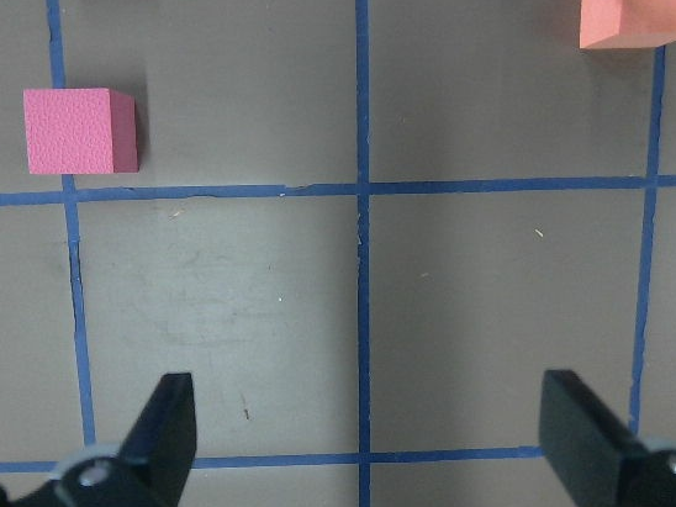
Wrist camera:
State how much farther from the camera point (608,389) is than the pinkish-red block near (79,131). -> 0.116 m.
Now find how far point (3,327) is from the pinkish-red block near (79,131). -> 0.198 m.
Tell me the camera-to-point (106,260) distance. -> 0.476 m.
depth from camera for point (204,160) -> 0.465 m.
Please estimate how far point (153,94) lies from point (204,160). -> 0.065 m.
